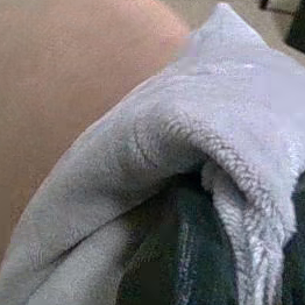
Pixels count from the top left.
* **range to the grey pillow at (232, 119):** 8 cm
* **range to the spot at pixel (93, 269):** 10 cm
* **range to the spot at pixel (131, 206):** 10 cm
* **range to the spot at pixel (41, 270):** 12 cm
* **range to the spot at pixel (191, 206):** 7 cm
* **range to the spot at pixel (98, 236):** 10 cm
